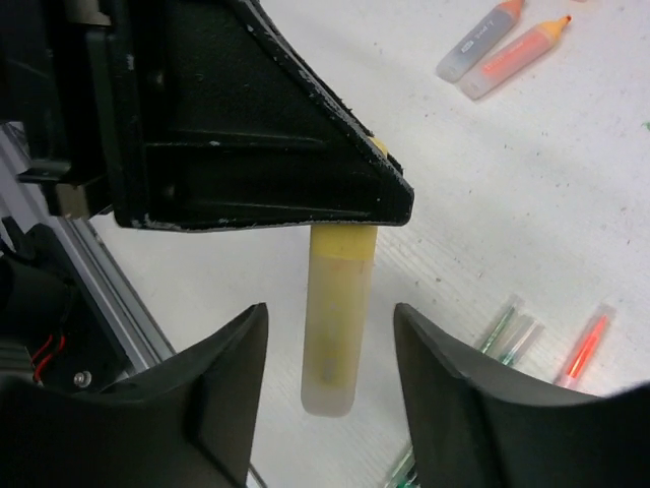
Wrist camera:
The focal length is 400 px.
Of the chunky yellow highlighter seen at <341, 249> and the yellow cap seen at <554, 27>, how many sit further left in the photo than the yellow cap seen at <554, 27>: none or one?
one
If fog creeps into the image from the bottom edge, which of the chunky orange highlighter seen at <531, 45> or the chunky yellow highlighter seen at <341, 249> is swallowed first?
the chunky yellow highlighter
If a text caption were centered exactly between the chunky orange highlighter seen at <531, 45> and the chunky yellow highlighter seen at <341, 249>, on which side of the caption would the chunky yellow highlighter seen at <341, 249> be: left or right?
left
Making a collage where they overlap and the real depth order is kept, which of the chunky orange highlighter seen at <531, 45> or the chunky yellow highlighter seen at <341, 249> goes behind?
the chunky orange highlighter
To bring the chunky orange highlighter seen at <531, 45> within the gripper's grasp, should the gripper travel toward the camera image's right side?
yes
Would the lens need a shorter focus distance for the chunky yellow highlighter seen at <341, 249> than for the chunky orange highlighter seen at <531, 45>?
yes
